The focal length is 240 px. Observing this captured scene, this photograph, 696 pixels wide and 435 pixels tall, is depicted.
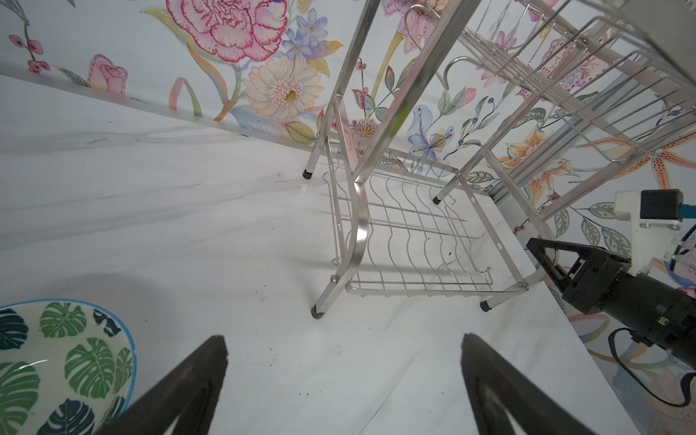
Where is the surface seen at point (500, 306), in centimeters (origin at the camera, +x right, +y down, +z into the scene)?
(28.7, 16.3, 44.7)

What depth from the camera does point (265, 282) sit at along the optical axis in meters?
0.303

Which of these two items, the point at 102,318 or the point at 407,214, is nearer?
the point at 102,318

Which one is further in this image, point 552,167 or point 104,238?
point 552,167

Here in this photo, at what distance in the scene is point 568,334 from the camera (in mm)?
479

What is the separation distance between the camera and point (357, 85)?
46.7cm

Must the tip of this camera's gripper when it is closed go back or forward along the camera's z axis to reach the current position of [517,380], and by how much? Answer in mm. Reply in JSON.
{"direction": "back", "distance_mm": 25}

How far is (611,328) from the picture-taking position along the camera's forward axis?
1.646ft

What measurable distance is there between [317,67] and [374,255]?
0.322 metres

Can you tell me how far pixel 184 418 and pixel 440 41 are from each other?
215mm

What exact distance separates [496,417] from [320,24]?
467mm

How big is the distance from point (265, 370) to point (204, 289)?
0.105 m

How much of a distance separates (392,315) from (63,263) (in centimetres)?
37.0

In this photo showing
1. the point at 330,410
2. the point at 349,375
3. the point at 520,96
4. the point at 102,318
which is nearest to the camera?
the point at 102,318

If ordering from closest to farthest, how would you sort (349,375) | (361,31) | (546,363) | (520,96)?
1. (349,375)
2. (361,31)
3. (546,363)
4. (520,96)

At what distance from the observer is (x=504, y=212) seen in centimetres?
73.4

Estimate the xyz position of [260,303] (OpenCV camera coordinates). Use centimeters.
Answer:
(-9.8, 10.1, 28.6)

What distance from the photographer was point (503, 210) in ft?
2.412

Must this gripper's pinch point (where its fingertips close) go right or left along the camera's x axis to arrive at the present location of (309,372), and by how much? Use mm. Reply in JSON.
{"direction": "left", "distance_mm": 37}

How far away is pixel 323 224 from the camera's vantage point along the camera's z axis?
1.292 ft

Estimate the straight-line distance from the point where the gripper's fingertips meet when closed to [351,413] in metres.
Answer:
0.222

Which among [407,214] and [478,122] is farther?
[478,122]

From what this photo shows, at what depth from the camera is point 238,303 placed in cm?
27.7

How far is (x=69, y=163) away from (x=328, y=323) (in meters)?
0.360

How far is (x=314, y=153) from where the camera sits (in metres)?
0.425

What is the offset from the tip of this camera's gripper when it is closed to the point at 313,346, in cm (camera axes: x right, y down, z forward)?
(-3.5, 9.4, 18.9)

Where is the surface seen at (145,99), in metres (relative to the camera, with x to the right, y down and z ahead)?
(-0.342, -0.180, 0.419)
